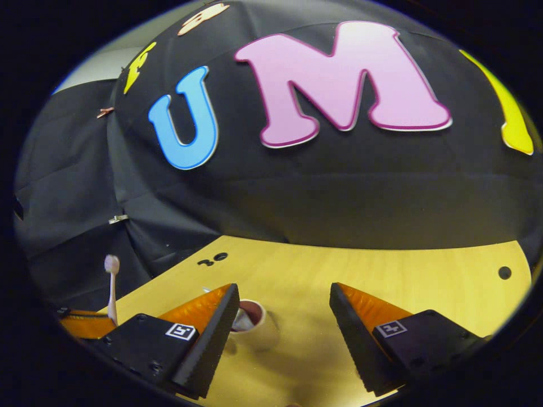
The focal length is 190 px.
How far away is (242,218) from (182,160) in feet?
0.969

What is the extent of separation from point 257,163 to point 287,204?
13.7cm

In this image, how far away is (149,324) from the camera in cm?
5.9

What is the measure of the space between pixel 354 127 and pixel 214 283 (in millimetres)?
549

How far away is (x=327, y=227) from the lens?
0.443 metres

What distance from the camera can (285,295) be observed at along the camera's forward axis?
1.199ft

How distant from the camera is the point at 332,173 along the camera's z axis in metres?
0.348

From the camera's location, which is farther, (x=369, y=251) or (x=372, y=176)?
(x=369, y=251)

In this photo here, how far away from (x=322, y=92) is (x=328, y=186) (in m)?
0.218

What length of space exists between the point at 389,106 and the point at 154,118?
0.658 meters

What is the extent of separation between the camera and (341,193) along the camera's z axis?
0.363 meters

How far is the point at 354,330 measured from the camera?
0.233ft

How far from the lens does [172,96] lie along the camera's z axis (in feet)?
1.312

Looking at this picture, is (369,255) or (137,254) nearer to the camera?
(369,255)

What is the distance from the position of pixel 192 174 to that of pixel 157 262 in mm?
620

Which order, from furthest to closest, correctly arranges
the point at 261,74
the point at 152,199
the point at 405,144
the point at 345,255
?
the point at 152,199, the point at 345,255, the point at 261,74, the point at 405,144

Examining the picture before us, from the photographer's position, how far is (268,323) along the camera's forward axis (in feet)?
0.725

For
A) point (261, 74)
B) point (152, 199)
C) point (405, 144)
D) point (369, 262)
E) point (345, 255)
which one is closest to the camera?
point (405, 144)

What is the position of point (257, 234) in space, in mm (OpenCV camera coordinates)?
(-48, 120, 617)

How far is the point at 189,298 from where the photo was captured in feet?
1.323

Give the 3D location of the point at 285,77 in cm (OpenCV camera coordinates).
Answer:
(2.5, -27.1, 26.6)

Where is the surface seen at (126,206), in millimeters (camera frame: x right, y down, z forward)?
(-741, 11, 713)

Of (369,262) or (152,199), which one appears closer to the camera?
(369,262)
